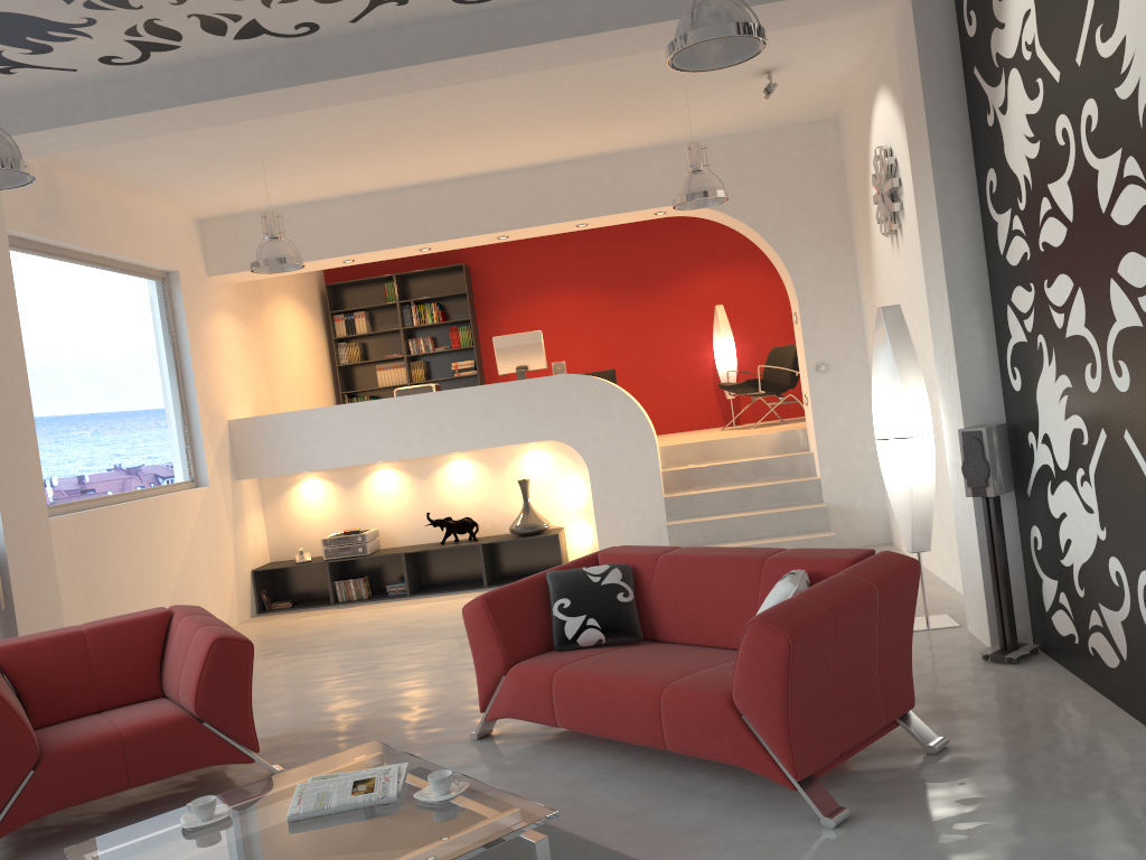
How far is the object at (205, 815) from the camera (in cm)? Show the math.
Opposite edges: (181, 827), (229, 807)
True size ~ 17.0 cm
Size in the image = sqrt((229 - 181)**2 + (827 - 807)**2) = 52 px
Focal length ~ 990 px
Depth = focal length * true size / size in the image = 990 * 17.0 / 52 = 323.7 cm
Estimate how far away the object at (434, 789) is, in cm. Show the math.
Opposite edges: (416, 792), (463, 792)
True size ~ 15.1 cm
Size in the image = 463 - 416 = 47 px
Depth = focal length * true size / size in the image = 990 * 15.1 / 47 = 318.1 cm
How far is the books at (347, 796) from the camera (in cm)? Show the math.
Opposite edges: (290, 801), (404, 778)
True size ~ 38.0 cm
Size in the image = sqrt((404 - 290)**2 + (801 - 778)**2) = 116 px
Depth = focal length * true size / size in the image = 990 * 38.0 / 116 = 324.3 cm
